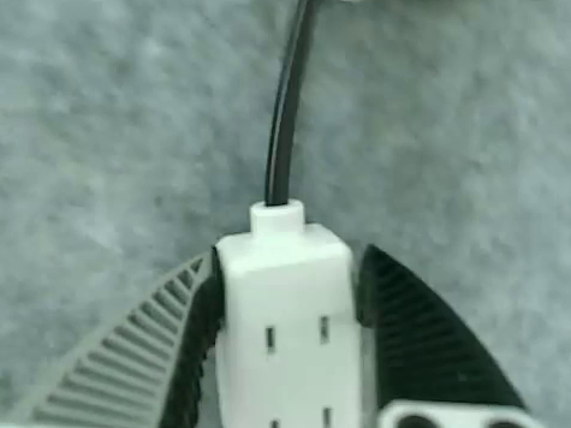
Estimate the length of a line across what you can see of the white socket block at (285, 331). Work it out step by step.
Actual size ≈ 3.0 cm
Edge pixels: (220, 333), (360, 329)
Apparent size = sqrt((360 - 220)^2 + (333 - 329)^2) = 140 px
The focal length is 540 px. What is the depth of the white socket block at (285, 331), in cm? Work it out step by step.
Distance from the camera = focal length * actual size / apparent size = 540 * 3.0 / 140 = 11.6 cm
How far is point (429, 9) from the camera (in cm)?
12.8
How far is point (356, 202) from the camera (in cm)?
13.3
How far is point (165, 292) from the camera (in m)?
0.104
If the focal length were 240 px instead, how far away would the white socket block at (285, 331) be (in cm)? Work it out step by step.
Distance from the camera = focal length * actual size / apparent size = 240 * 3.0 / 140 = 5.1 cm
